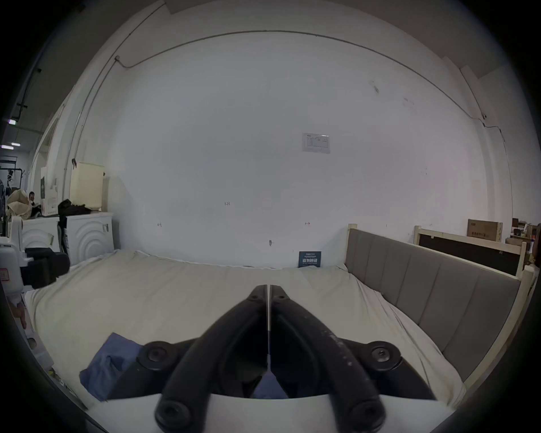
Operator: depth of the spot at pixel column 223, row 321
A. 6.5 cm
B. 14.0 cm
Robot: A
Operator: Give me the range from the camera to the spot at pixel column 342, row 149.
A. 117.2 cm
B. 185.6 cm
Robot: A
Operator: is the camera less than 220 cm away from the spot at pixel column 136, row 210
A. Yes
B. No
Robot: A
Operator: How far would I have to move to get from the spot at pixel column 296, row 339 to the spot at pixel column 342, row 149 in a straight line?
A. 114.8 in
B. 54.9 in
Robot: B
